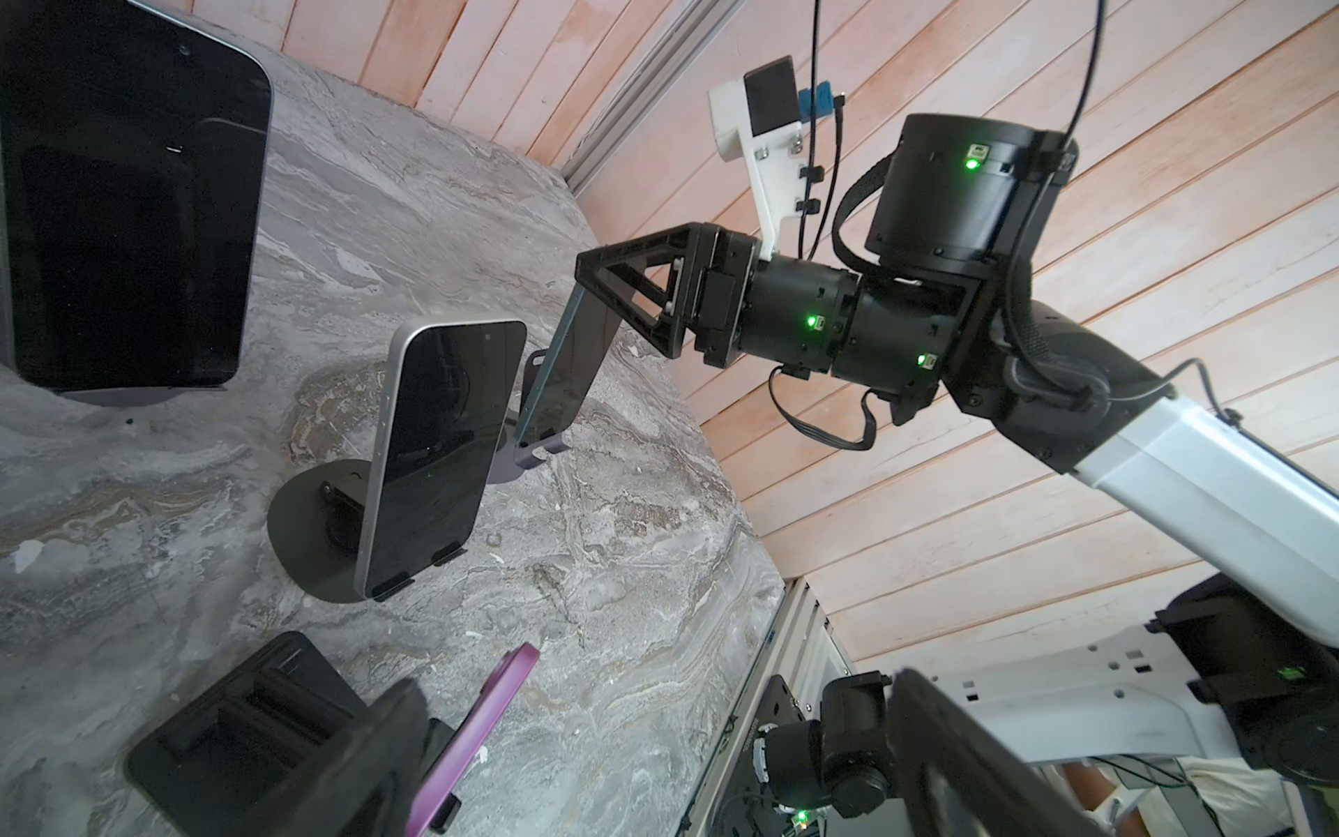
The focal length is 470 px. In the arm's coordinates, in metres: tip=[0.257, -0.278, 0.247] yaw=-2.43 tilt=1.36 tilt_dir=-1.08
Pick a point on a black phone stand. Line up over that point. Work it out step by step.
Black phone stand: pixel (244, 736)
Where the gripper would land: (457, 767)
Gap right in the picture ≈ -0.037 m
Gap up in the picture ≈ 0.021 m
Picture right, in the arm's axes = (cos(yaw), sin(yaw)) = (cos(-2.43), sin(-2.43)) = (-0.757, -0.653)
Picture up, in the arm's axes = (-sin(yaw), cos(yaw)) = (0.653, -0.757)
Move = gap right · picture right + gap up · picture up = -0.037 · (-0.757, -0.653) + 0.021 · (0.653, -0.757) = (0.042, 0.008) m
New position = tip + move = (0.257, -0.278) + (0.042, 0.008) = (0.299, -0.270) m
Length of the move = √(0.042² + 0.008²) = 0.043 m
Lined up before the move (within 0.02 m)? 0.043 ≥ 0.02, so no
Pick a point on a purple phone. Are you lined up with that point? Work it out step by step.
Purple phone: pixel (509, 675)
Where the gripper would land: (457, 767)
Gap right in the picture ≈ 0.011 m
Gap up in the picture ≈ 0.026 m
Picture right, in the arm's axes = (cos(yaw), sin(yaw)) = (cos(-2.43), sin(-2.43)) = (-0.757, -0.653)
Picture up, in the arm's axes = (-sin(yaw), cos(yaw)) = (0.653, -0.757)
Move = gap right · picture right + gap up · picture up = 0.011 · (-0.757, -0.653) + 0.026 · (0.653, -0.757) = (0.009, -0.027) m
New position = tip + move = (0.257, -0.278) + (0.009, -0.027) = (0.266, -0.305) m
Length of the move = √(0.009² + (-0.027)²) = 0.028 m
Lined up (within 0.02 m)? 0.028 ≥ 0.02, so no
